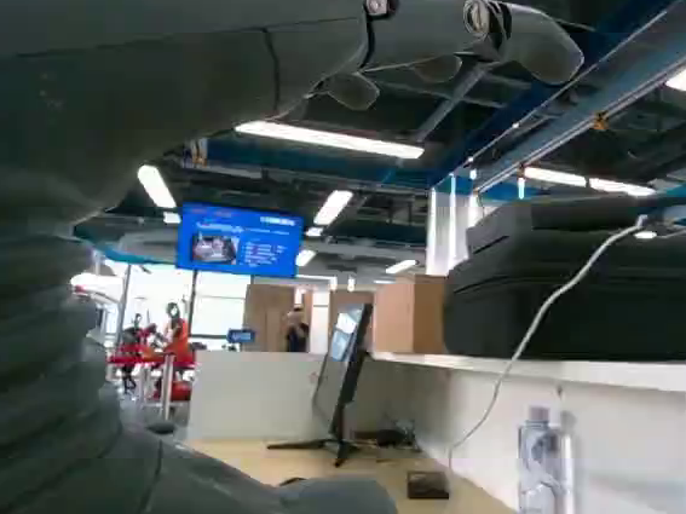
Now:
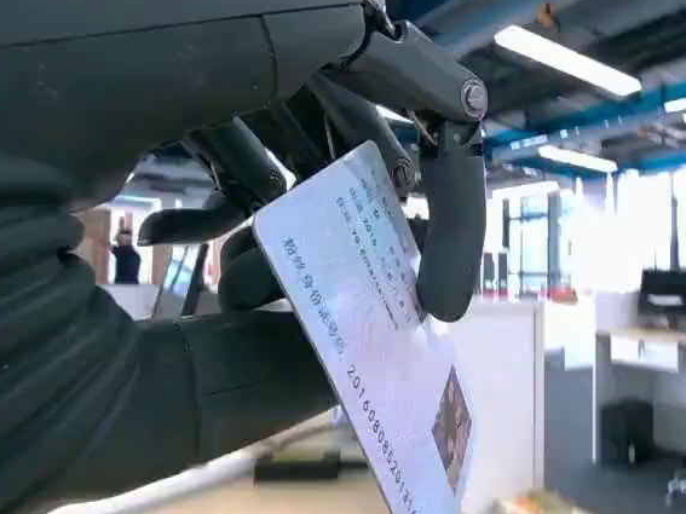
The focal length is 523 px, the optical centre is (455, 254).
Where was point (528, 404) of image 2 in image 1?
out of view
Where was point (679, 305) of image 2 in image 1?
out of view
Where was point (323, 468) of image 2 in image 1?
out of view
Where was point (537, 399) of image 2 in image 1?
out of view
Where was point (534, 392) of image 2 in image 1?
out of view
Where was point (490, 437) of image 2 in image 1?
out of view
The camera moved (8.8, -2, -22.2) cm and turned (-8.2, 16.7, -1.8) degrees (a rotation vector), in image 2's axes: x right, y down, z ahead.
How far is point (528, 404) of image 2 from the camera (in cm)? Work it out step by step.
Same point in image 1: out of view, so can't triangulate
Estimated depth ≈ 63.1 cm
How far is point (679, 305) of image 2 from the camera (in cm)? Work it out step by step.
Same point in image 1: out of view, so can't triangulate
Estimated depth ≈ 261.3 cm
